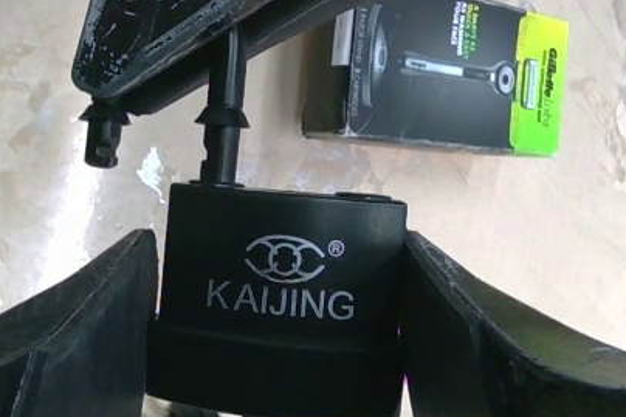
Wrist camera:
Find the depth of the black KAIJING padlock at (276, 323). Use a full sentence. The camera sees the black KAIJING padlock at (276, 323) at a depth of 12.5 centimeters.
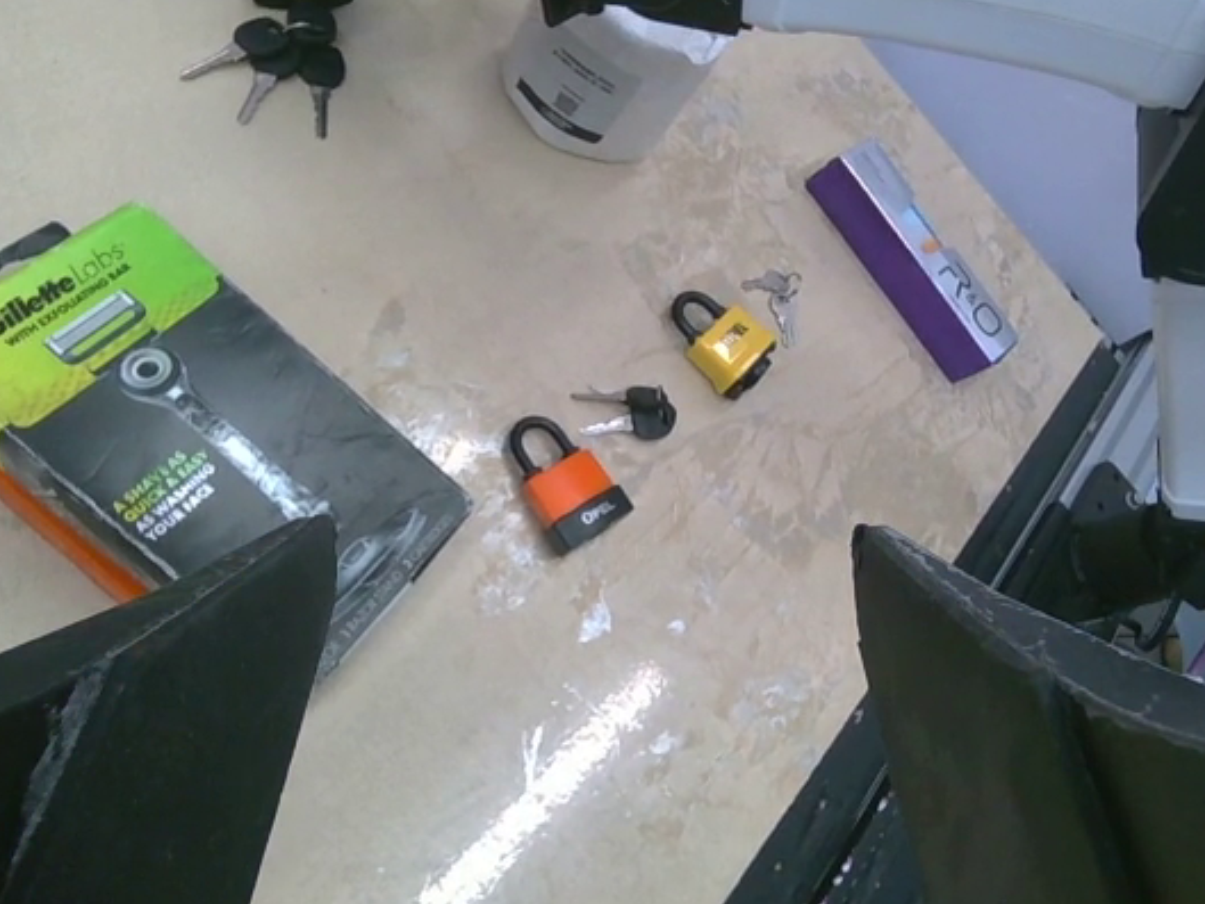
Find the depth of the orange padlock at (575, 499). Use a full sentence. The camera sees the orange padlock at (575, 499) at a depth of 44.8 centimeters.
